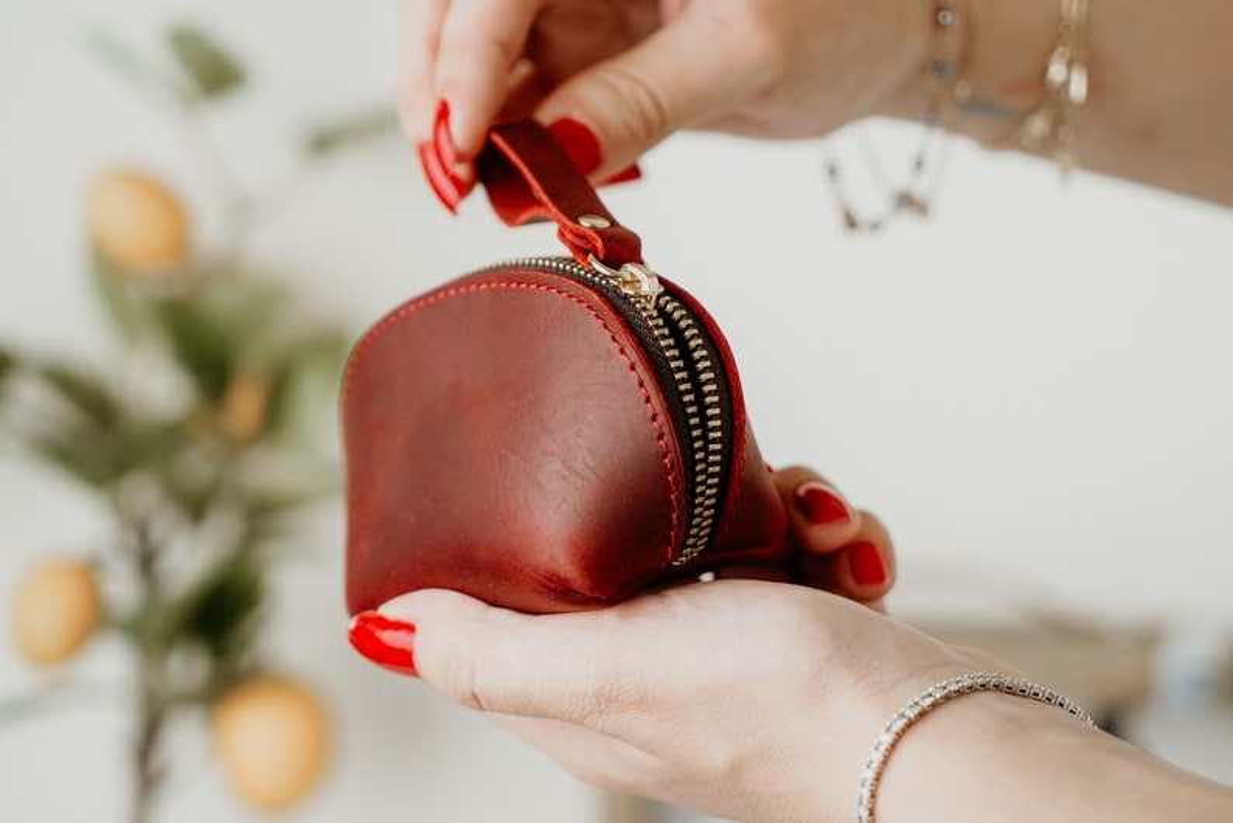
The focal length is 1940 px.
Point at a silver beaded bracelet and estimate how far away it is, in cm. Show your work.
Location: (937, 701)
Edges: (865, 763), (1030, 682)
Size in the image = √((1030 - 865)² + (763 - 682)²) = 184 px
Real size ≈ 3.9 cm
Distance = focal length × real size / size in the image = 1940 × 3.9 / 184 = 41.1 cm
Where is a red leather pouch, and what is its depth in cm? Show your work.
Location: (547, 420)
Edges: (519, 606), (561, 149)
Size in the image = √((561 - 519)² + (606 - 149)²) = 459 px
Real size ≈ 10.6 cm
Distance = focal length × real size / size in the image = 1940 × 10.6 / 459 = 44.8 cm
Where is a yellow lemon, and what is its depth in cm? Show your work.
Location: (270, 741)
Edges: (261, 676), (281, 809)
Size in the image = √((281 - 261)² + (809 - 676)²) = 134 px
Real size ≈ 6.3 cm
Distance = focal length × real size / size in the image = 1940 × 6.3 / 134 = 91.2 cm
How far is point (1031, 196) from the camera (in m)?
1.03
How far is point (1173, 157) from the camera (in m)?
0.61
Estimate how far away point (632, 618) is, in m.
0.44
